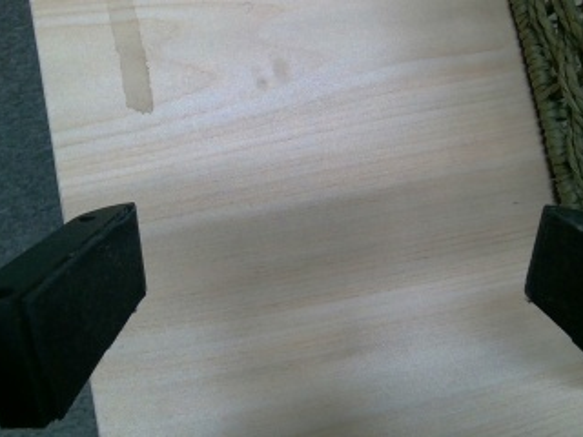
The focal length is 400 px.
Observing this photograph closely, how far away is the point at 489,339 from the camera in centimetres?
13.6

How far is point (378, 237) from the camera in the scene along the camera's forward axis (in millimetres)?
138

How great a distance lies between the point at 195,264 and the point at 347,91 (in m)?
0.081

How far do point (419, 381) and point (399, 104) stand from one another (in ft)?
0.322

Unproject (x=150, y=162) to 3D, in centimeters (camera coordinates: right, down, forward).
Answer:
(-4.8, -1.9, 13.6)

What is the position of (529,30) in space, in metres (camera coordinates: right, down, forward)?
(0.089, -0.070, 0.143)

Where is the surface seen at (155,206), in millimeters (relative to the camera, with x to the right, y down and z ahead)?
(-46, -4, 135)

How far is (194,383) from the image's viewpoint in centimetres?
13.0

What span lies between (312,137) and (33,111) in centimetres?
79.9

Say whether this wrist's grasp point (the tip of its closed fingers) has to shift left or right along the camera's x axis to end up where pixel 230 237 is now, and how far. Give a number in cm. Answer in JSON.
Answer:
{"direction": "left", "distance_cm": 3.6}

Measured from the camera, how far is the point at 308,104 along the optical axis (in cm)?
14.1

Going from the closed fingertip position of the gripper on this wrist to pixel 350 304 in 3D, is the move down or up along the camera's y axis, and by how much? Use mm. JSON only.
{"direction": "down", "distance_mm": 23}

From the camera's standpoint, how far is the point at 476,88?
0.475ft

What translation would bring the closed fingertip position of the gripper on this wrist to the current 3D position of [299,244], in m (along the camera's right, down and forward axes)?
(-0.012, 0.003, 0.024)

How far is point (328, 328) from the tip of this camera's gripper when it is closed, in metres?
0.038

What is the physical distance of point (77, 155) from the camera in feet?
0.444

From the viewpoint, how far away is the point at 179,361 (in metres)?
0.131

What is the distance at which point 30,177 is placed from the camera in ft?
2.421

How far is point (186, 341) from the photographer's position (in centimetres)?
13.1

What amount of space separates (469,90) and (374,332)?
96 mm

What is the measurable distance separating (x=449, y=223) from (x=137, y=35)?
0.129m

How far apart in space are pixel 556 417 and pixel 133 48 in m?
0.198
